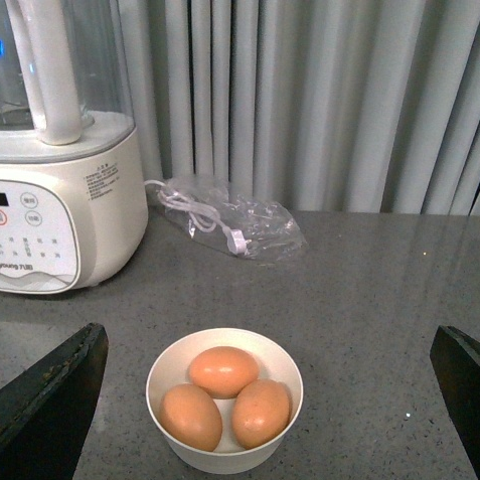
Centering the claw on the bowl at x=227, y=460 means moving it 0.9cm to the left and 18.1cm down.
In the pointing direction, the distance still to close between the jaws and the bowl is 7.9cm.
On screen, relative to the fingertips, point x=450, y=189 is higher.
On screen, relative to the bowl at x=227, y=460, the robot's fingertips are higher.
